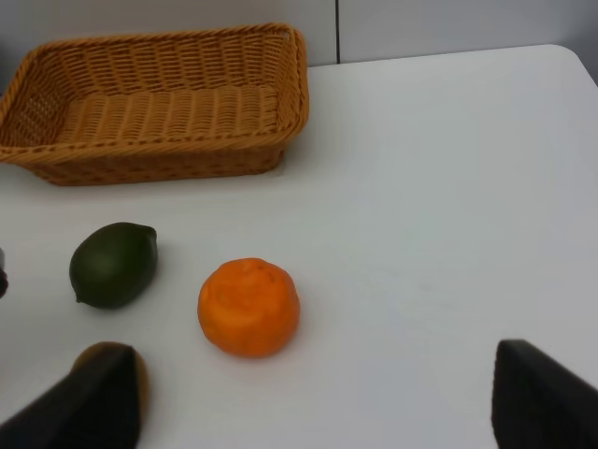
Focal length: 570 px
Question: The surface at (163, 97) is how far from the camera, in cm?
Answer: Approximately 67.4cm

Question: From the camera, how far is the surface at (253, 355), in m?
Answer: Approximately 0.395m

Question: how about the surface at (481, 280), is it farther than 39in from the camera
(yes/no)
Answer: No

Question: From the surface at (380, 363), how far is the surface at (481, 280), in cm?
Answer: Approximately 11.3cm

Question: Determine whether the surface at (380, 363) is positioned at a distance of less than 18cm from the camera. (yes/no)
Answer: No

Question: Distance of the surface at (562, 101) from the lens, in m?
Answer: Approximately 0.615m

